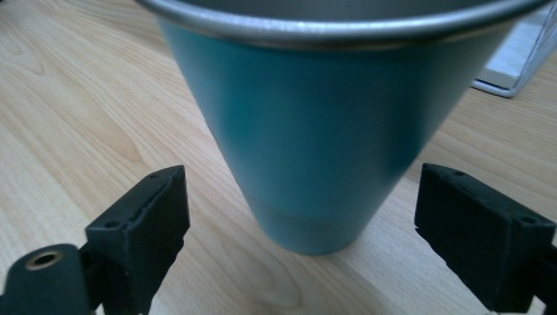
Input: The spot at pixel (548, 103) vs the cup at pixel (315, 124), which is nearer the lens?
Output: cup at pixel (315, 124)
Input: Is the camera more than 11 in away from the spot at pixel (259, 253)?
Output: No
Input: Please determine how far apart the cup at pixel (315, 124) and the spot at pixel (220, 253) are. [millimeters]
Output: 103
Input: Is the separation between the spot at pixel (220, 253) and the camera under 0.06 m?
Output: No
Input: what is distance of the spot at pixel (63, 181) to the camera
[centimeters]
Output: 16.5
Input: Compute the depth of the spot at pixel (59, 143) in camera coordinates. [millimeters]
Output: 183
